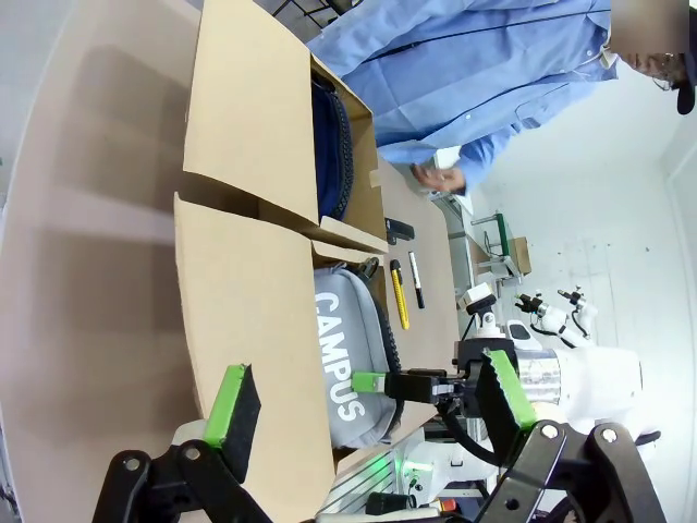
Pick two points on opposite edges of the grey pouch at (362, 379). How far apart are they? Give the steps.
Actual size ≈ 19.7 cm
Endpoints: (349, 269), (371, 445)
Size in the image = √((371 − 349)² + (445 − 269)²) = 177 px
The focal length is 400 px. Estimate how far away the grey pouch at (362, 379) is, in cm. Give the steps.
Depth = focal length × actual size / size in the image = 400 × 19.7 / 177 = 44.5 cm
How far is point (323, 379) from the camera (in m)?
0.39
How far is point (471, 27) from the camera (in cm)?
61.5
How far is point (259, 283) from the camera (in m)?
0.28
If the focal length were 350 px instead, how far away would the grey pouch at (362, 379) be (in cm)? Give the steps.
Depth = focal length × actual size / size in the image = 350 × 19.7 / 177 = 39.0 cm
